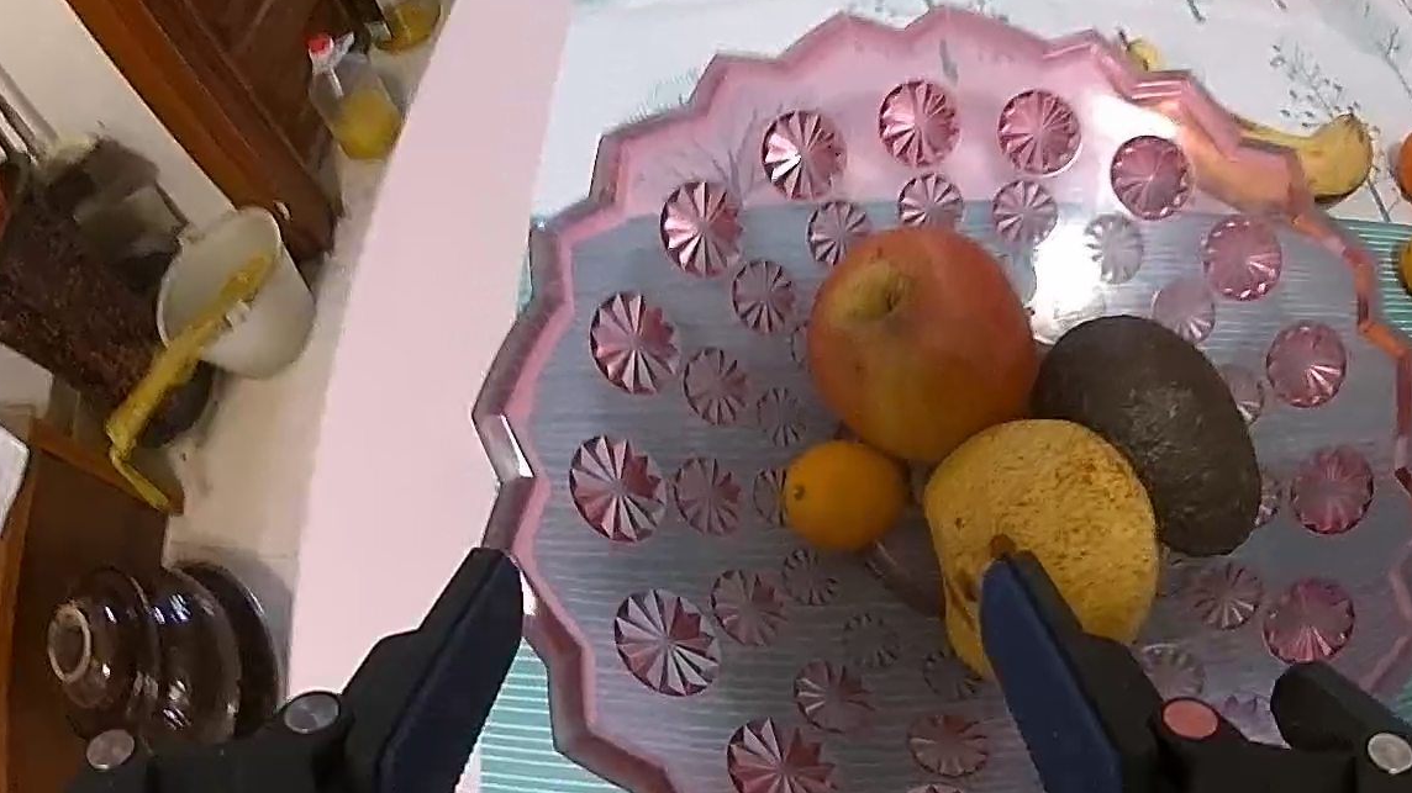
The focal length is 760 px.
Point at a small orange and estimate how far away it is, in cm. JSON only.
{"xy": [843, 495], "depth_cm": 20.1}
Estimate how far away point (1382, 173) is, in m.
0.286
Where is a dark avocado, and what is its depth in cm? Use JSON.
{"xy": [1162, 433], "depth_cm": 18.2}
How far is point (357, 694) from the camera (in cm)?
7.7
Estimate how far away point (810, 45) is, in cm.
23.3
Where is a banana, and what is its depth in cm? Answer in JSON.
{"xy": [1322, 149], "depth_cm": 25.5}
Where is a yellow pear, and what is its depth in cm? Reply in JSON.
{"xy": [1050, 519], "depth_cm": 15.5}
